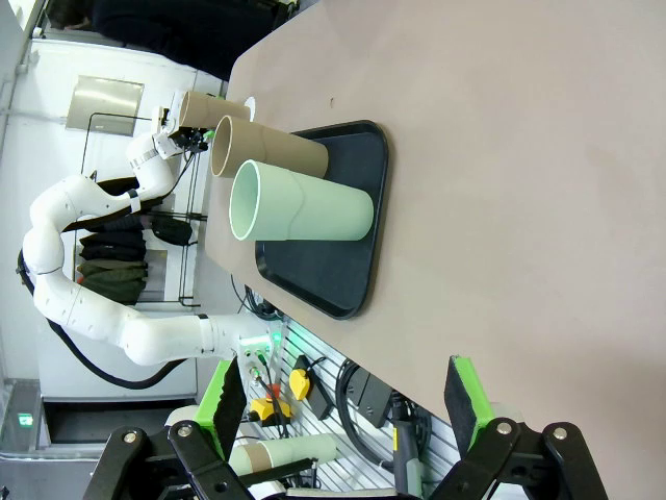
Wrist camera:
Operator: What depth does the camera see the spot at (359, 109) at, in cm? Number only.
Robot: 49.8
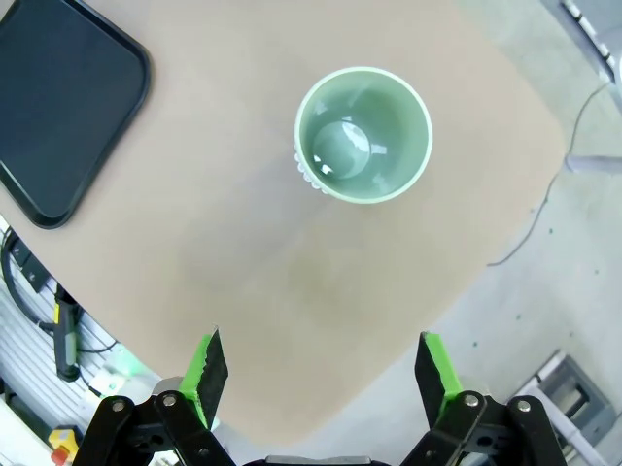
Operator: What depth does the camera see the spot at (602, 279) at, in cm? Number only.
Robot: 136.4
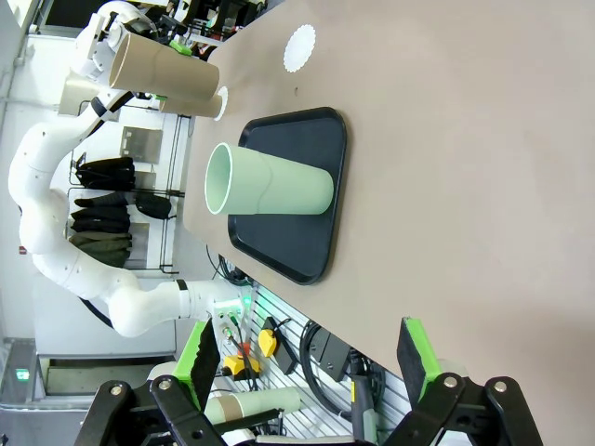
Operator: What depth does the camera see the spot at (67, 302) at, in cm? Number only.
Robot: 370.9
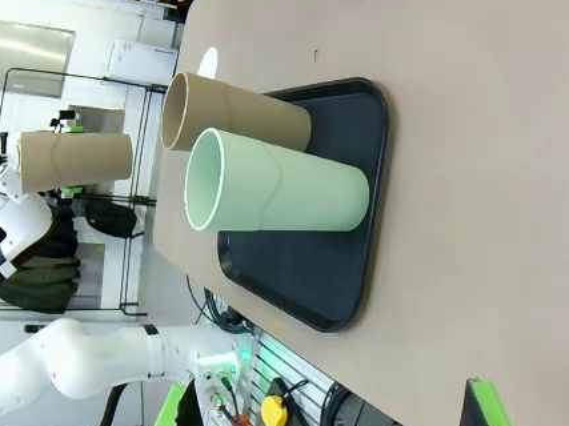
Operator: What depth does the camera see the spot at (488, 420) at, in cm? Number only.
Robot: 10.6
